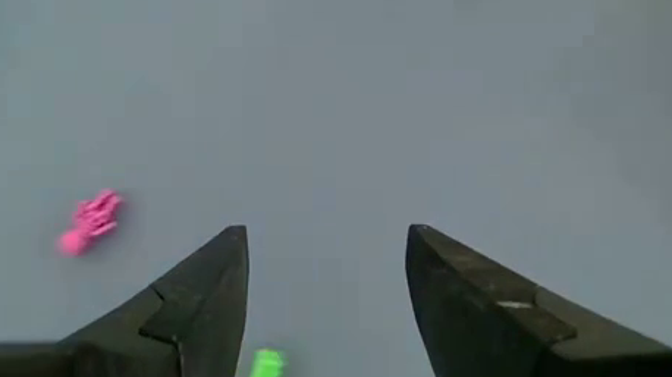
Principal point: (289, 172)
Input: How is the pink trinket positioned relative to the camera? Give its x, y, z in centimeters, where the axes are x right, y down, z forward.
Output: (-9.1, 2.5, 22.3)
